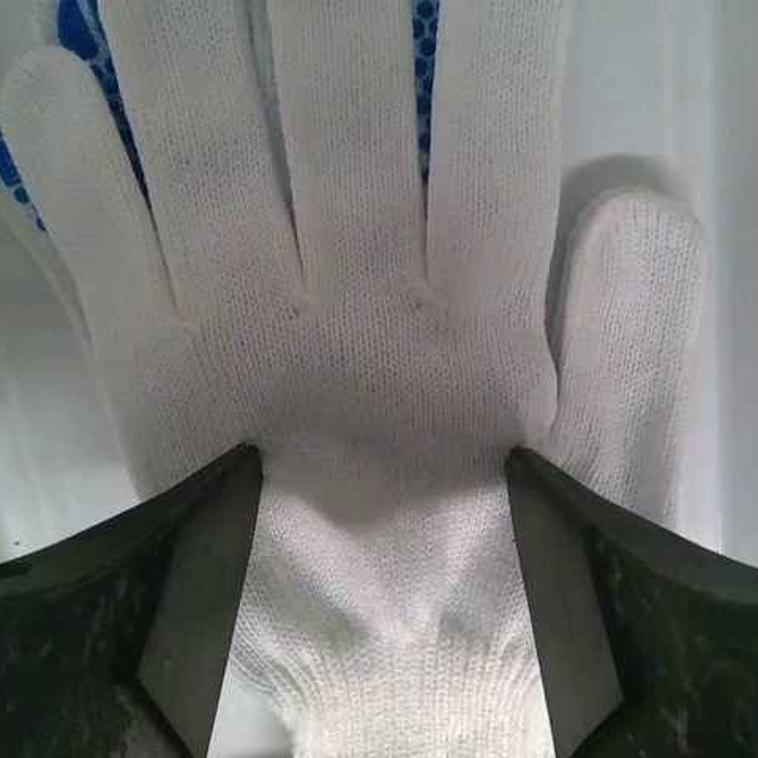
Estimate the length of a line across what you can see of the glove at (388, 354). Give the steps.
Physical size: about 14.0 cm
Opposite edges: (125, 453), (700, 237)
Size in the image = sqrt((700 - 125)^2 + (453 - 237)^2) = 614 px
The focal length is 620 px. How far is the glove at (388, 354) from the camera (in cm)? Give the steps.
Depth = focal length * physical size / size in the image = 620 * 14.0 / 614 = 14.1 cm
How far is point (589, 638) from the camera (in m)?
0.092
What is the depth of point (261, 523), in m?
0.143
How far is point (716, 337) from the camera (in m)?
0.152
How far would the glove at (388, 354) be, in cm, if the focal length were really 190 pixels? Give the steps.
Depth = focal length * physical size / size in the image = 190 * 14.0 / 614 = 4.3 cm
